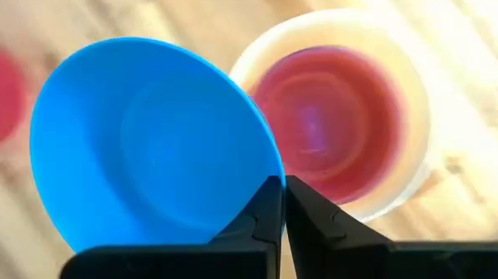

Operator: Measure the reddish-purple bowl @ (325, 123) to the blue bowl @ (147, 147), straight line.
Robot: Approx. 147 mm
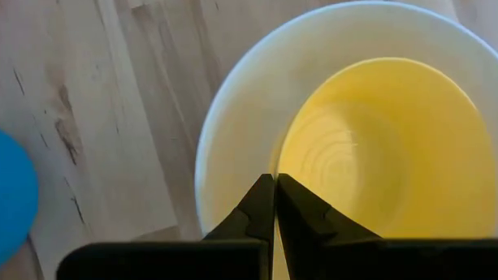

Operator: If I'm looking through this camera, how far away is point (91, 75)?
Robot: Approx. 171 mm
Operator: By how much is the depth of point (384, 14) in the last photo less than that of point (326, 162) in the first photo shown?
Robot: 108 mm
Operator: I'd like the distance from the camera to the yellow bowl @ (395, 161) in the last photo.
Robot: Approx. 154 mm
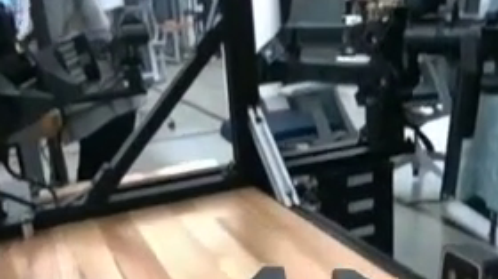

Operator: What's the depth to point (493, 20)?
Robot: Approx. 787 mm
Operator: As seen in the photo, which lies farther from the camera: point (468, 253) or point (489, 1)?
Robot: Point (489, 1)
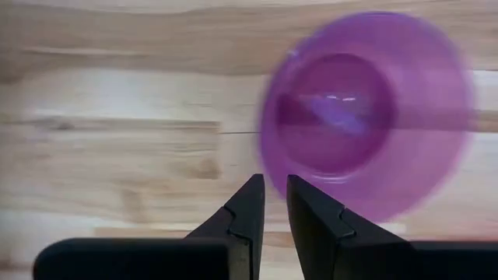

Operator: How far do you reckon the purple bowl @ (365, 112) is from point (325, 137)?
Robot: Approx. 34 mm
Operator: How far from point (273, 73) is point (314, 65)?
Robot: Approx. 28 mm
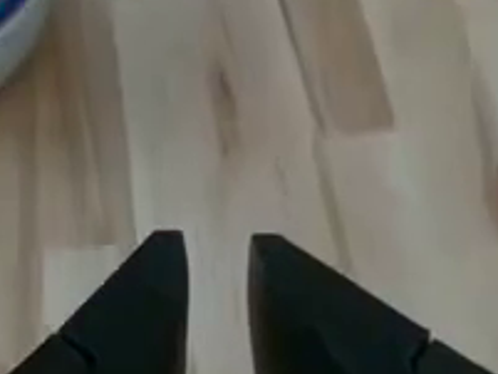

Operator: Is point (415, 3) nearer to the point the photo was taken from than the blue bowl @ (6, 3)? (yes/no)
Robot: No
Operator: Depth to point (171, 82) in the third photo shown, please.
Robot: Approx. 775 mm
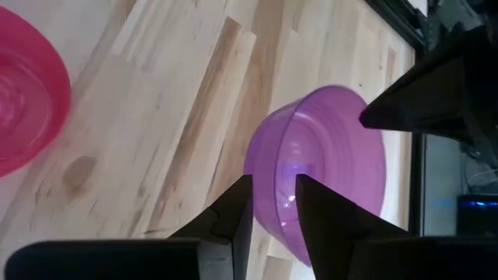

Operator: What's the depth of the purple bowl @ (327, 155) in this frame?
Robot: Approx. 200 mm
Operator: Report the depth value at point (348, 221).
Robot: Approx. 65 mm
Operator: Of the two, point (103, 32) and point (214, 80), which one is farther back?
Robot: Point (214, 80)
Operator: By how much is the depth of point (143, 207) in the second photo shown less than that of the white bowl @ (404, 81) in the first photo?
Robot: 26 mm
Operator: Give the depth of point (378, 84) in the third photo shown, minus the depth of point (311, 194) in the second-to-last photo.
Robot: 526 mm
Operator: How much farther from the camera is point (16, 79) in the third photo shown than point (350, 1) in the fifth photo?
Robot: 155 mm
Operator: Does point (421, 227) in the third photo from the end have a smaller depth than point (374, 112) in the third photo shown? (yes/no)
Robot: Yes
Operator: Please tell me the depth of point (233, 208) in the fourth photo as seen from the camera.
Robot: Approx. 71 mm
